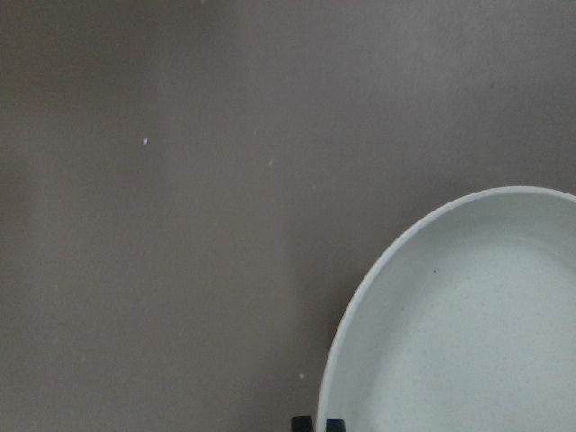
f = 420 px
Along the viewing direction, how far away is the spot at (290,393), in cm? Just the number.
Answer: 17.8
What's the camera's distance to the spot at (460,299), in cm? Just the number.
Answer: 19.0
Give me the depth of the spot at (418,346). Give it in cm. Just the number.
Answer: 18.4
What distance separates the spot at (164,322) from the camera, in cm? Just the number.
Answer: 17.8
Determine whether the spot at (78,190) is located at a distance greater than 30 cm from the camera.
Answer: No.
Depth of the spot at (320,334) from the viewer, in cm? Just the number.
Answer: 18.4
